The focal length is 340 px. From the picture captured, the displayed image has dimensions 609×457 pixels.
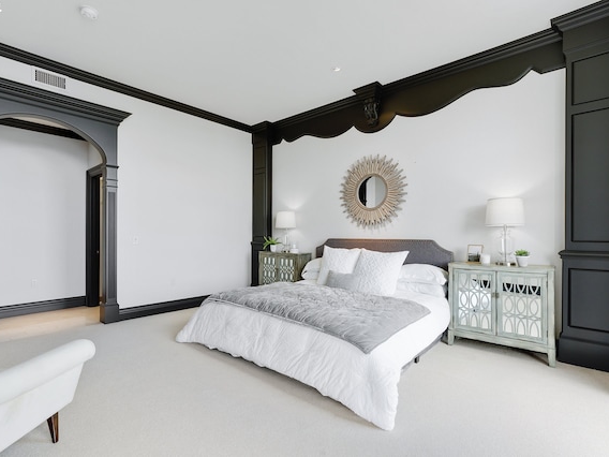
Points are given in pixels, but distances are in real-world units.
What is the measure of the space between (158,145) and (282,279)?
2596mm

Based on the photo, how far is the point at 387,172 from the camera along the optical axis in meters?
4.40

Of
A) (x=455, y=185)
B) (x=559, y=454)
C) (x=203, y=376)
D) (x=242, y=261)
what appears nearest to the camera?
(x=559, y=454)

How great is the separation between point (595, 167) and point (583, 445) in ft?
7.15

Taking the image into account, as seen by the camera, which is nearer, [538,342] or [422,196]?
[538,342]

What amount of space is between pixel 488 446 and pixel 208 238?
4.37 m

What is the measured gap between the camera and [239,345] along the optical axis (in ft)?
9.78

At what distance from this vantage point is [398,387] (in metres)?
2.51

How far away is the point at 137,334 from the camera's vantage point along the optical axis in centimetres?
374

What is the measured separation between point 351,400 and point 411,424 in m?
0.37

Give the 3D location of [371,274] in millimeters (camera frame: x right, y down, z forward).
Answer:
(701, 479, 3607)

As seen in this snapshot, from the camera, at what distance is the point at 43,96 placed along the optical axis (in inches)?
143

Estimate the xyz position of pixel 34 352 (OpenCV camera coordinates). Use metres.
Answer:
(-2.58, 1.19, 3.21)

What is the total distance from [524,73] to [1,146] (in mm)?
6353

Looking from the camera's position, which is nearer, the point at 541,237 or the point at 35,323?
the point at 541,237

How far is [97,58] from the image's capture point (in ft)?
11.8

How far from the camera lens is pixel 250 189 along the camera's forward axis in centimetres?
593

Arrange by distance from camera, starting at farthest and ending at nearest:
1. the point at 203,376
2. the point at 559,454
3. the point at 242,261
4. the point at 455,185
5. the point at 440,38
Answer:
the point at 242,261 → the point at 455,185 → the point at 440,38 → the point at 203,376 → the point at 559,454

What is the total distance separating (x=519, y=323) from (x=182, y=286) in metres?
4.15

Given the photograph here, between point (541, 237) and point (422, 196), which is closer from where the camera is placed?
point (541, 237)

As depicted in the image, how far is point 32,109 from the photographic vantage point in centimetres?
361

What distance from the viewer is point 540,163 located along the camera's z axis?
10.9 feet

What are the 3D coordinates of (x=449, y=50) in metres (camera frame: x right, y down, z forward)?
(1.48, -1.81, 3.53)
